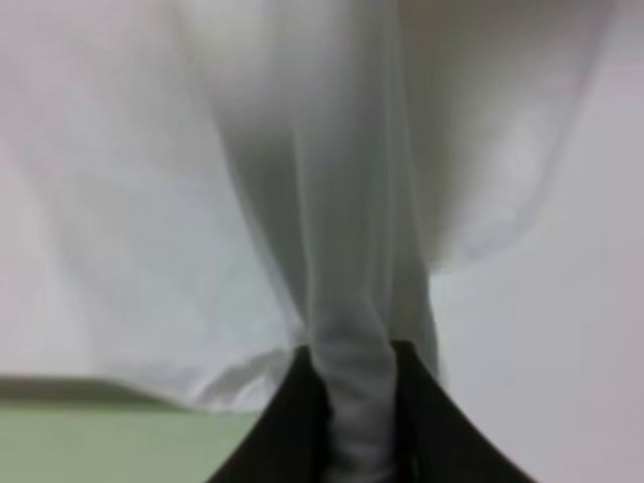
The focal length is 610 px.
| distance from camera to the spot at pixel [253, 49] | 23 cm |
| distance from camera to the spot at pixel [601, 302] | 27 cm |
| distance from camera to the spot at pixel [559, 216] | 25 cm |
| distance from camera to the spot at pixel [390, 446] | 10 cm |
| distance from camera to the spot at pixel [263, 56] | 23 cm |
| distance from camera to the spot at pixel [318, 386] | 10 cm |
